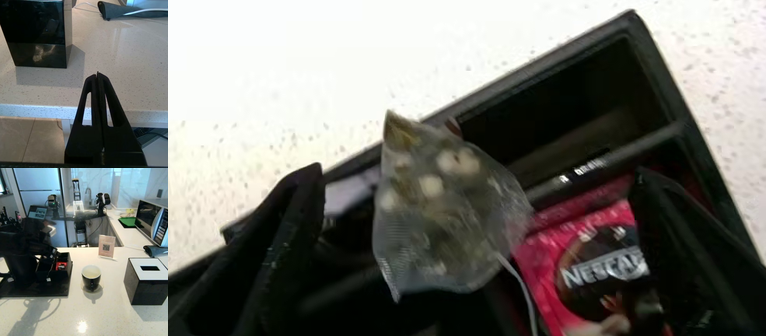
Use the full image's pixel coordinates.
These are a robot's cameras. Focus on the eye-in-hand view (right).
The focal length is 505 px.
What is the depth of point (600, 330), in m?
0.19
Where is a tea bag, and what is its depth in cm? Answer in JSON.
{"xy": [439, 212], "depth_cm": 14.8}
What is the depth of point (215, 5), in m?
0.31
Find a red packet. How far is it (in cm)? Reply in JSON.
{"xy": [599, 287], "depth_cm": 19.0}
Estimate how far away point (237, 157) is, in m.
0.29
